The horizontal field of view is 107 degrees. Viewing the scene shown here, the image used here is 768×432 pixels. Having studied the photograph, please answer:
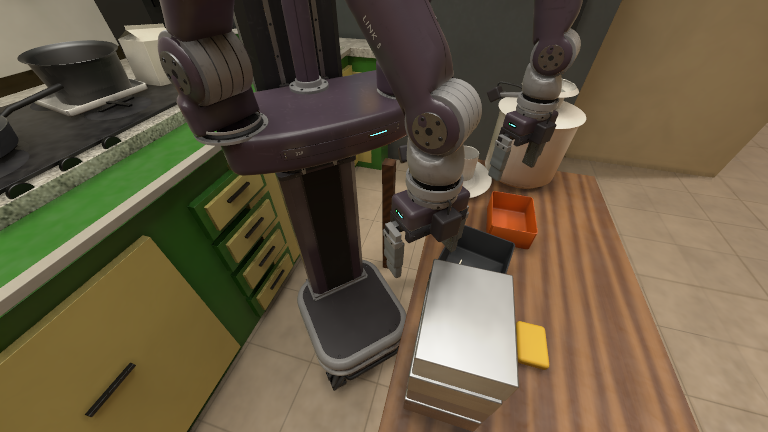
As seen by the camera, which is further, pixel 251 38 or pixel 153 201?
pixel 153 201

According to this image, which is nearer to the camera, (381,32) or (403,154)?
(381,32)

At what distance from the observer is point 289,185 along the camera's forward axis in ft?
2.812

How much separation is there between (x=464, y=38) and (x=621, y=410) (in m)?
1.945

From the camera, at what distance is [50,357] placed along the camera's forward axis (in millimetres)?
636

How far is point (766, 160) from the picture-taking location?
2.536 m

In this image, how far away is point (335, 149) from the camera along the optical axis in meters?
0.566

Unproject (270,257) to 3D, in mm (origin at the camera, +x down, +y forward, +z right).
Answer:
(198, 1380, -543)

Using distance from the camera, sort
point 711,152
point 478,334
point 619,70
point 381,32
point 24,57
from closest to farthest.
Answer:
point 381,32
point 478,334
point 24,57
point 619,70
point 711,152

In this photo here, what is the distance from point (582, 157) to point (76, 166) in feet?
10.374

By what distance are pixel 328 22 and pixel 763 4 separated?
2.659 metres

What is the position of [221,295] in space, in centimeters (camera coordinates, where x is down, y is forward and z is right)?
(32.0, 116.2, -65.4)

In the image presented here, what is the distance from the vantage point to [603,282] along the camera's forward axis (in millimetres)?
737

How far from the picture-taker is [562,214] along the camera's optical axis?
920 mm

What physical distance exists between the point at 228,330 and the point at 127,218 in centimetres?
71.3

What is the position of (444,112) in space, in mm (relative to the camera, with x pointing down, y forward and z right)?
(-95, 264, 55)

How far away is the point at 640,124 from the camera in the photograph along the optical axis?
2.244m

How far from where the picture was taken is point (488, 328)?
402mm

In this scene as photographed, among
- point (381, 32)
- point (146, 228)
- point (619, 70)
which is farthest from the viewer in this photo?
point (619, 70)

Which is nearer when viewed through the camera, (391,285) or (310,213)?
(310,213)

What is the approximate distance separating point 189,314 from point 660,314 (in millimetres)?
2161

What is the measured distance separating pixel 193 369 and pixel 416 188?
119.0 cm

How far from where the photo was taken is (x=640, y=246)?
182.2cm
